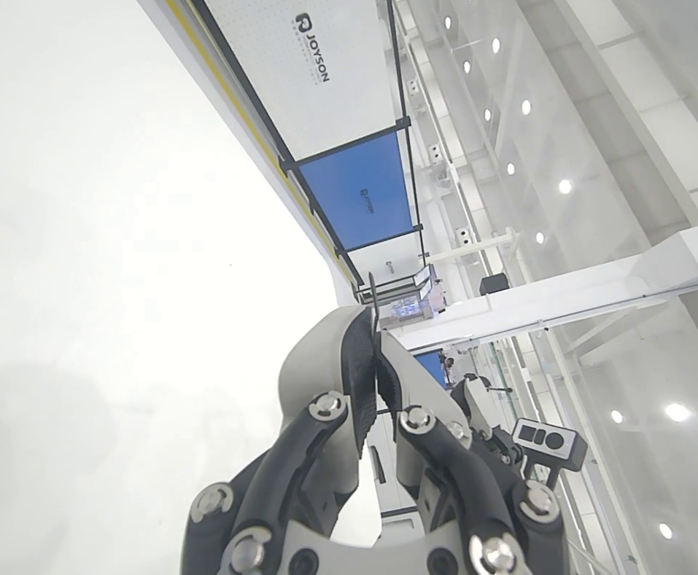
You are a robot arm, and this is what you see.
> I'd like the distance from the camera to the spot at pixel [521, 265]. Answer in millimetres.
Approximately 5474 mm
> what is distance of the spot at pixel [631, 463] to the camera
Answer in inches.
Approximately 156.1 in
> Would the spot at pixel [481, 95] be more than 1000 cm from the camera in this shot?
Nope
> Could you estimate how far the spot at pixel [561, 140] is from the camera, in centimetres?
Approximately 469.3 cm
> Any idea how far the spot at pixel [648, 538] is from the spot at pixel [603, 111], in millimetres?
Approximately 5657 mm
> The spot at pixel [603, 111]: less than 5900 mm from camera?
Yep
